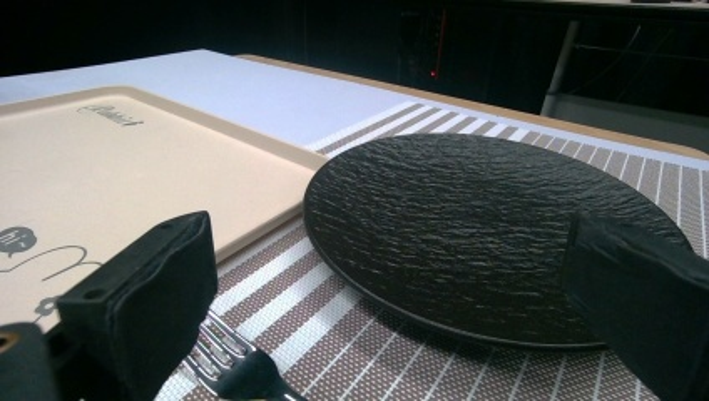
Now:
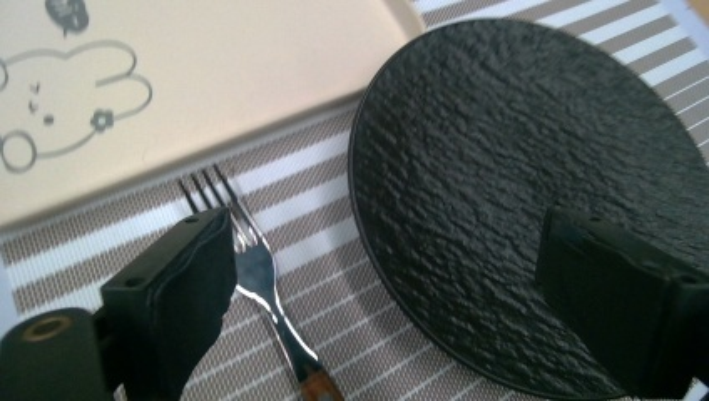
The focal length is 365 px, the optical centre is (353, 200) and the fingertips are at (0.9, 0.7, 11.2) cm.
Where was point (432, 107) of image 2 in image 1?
[363, 197]
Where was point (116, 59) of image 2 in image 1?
[64, 257]
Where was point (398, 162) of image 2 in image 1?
[356, 234]
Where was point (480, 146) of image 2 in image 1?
[416, 208]
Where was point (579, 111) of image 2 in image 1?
[473, 168]
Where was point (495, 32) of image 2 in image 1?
[382, 146]
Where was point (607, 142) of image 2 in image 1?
[507, 177]
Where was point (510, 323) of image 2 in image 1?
[536, 307]
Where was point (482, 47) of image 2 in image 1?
[379, 156]
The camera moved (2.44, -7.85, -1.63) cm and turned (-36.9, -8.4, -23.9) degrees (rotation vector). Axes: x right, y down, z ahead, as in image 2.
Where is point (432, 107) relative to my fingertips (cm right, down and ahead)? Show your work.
In image 1: (363, 197)
Lens distortion: small
Corrected for the turn = (363, 197) rotated by (36.9, 8.4, 23.9) degrees = (486, -53)
Disparity in y = -53 − 107 = -160 px
Pixels from centre = -53 − 200 = -253 px
Depth = (focal length × move down − pixels from centre × move ahead) / disparity = (365 × (-7.85) − (-253) × (-1.63)) / (-160) = (-2865.25 − 412.39) / (-160) = -3277.64 / (-160) = 20.5 cm
Right of the camera = (x − centre x) × depth / focal length = (432 − 353) × 20.5 / 365 = 4.4 cm
Down from the camera = (y − centre y) × depth / focal length = (107 − 200) × 20.5 / 365 = -5.2 cm
From the fingertips = (right, down, depth) − fingertips = (4.4, -5.2, 20.5) − (0.9, 0.7, 11.2) = (3.5, -5.9, 9.3) cm
Is that point where the fingertips would close? no
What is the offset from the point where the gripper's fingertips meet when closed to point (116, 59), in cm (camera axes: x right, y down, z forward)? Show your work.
In image 1: (64, 257)
Lens distortion: small
Corrected for the turn = (64, 257) rotated by (36.9, 8.4, 23.9) degrees = (144, -116)
Disparity in y = -116 − 59 = -175 px
Pixels from centre = -116 − 200 = -316 px
Depth = (focal length × move down − pixels from centre × move ahead) / disparity = (365 × (-7.85) − (-316) × (-1.63)) / (-175) = (-2865.25 − 515.08) / (-175) = -3380.33 / (-175) = 19.3 cm
Right of the camera ≈ -12.7 cm
Down from the camera ≈ -7.6 cm
From the fingertips = (right, down, depth) − fingertips = (-12.7, -7.6, 19.3) − (0.9, 0.7, 11.2) = (-13.6, -8.3, 8.1) cm
Is that point where the fingertips would close? no
